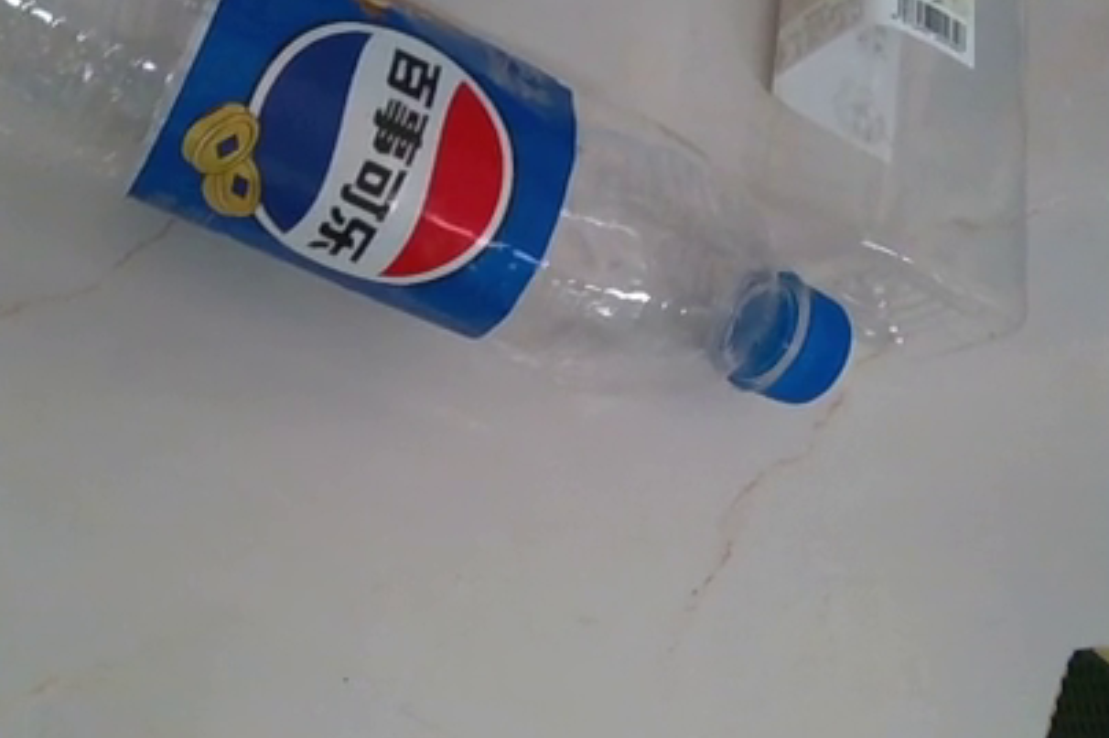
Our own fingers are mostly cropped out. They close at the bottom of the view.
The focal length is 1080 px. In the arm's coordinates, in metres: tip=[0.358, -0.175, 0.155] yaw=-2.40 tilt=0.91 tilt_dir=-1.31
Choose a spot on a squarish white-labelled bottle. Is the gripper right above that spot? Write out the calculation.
Squarish white-labelled bottle: pixel (904, 31)
Where the gripper would land: (140, 687)
Error right in the image ≈ 0.177 m
Error up in the image ≈ 0.170 m
Image right, in the arm's axes = (cos(yaw), sin(yaw)) = (cos(-2.40), sin(-2.40)) = (-0.737, -0.675)
Image up, in the arm's axes = (-sin(yaw), cos(yaw)) = (0.675, -0.737)
Move = error right * image right + error up * image up = 0.177 * (-0.737, -0.675) + 0.170 * (0.675, -0.737) = (-0.016, -0.245) m
Target = tip + move = (0.358, -0.175) + (-0.016, -0.245) = (0.342, -0.420) m
Distance to move = sqrt((-0.016)^2 + (-0.245)^2) = 0.246 m
Lined up (within 0.02 m)? 0.246 >= 0.02, so no
